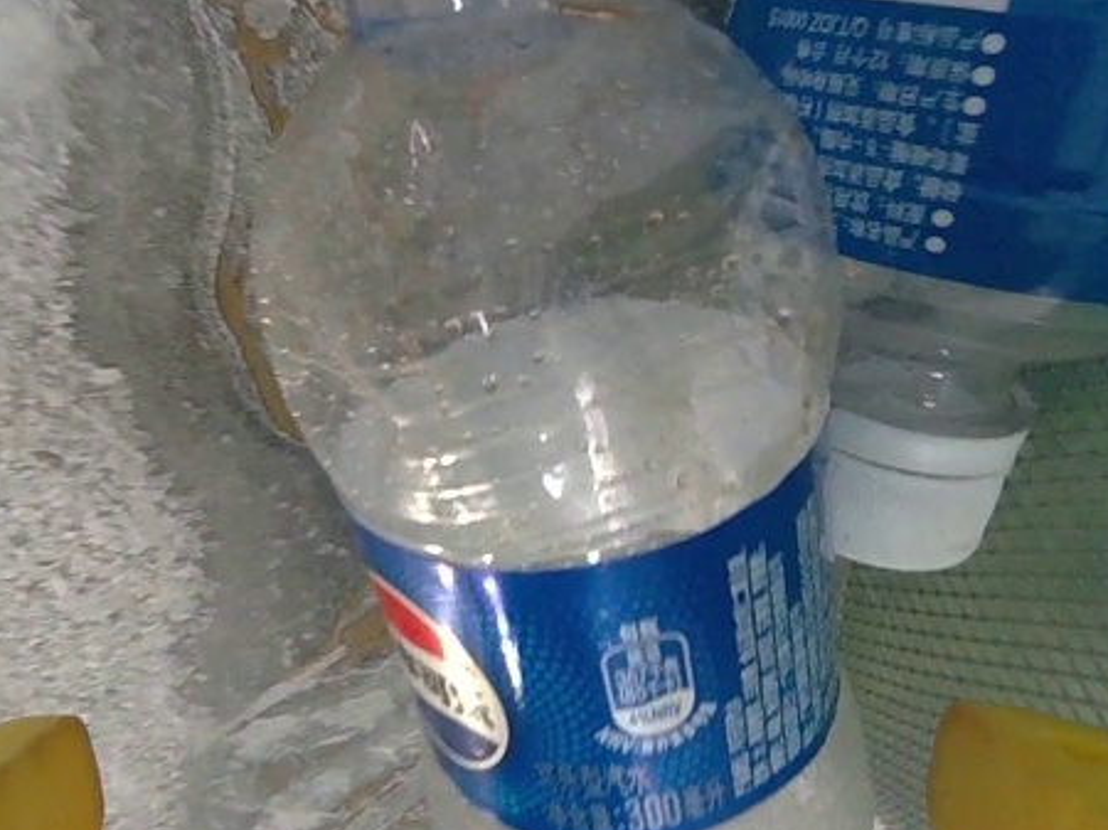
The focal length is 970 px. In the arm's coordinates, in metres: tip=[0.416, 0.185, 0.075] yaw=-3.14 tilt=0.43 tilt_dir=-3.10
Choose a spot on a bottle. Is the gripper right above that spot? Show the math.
Bottle: at (542, 291)
Where the gripper would land: (484, 705)
Offset right in the image ≈ 0.006 m
Offset up in the image ≈ 0.044 m
Image right, in the arm's axes = (cos(yaw), sin(yaw)) = (cos(-3.14), sin(-3.14)) = (-1.000, -0.002)
Image up, in the arm's axes = (-sin(yaw), cos(yaw)) = (0.002, -1.000)
Move = offset right · image right + offset up · image up = 0.006 · (-1.000, -0.002) + 0.044 · (0.002, -1.000) = (-0.006, -0.044) m
Goal = tip + move = (0.416, 0.185) + (-0.006, -0.044) = (0.410, 0.141) m
Distance to move = √((-0.006)² + (-0.044)²) = 0.044 m
Lined up (within 0.02 m)? 0.044 ≥ 0.02, so no
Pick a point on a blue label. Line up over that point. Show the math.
Blue label: at (631, 700)
Where the gripper would land: (484, 705)
Offset right in the image ≈ 0.013 m
Offset up in the image ≈ 0.002 m
Image right, in the arm's axes = (cos(yaw), sin(yaw)) = (cos(-3.14), sin(-3.14)) = (-1.000, -0.002)
Image up, in the arm's axes = (-sin(yaw), cos(yaw)) = (0.002, -1.000)
Move = offset right · image right + offset up · image up = 0.013 · (-1.000, -0.002) + 0.002 · (0.002, -1.000) = (-0.013, -0.002) m
Goal = tip + move = (0.416, 0.185) + (-0.013, -0.002) = (0.403, 0.183) m
Distance to move = √((-0.013)² + (-0.002)²) = 0.013 m
Lined up before the move (within 0.02 m)? 0.013 < 0.02, so yes
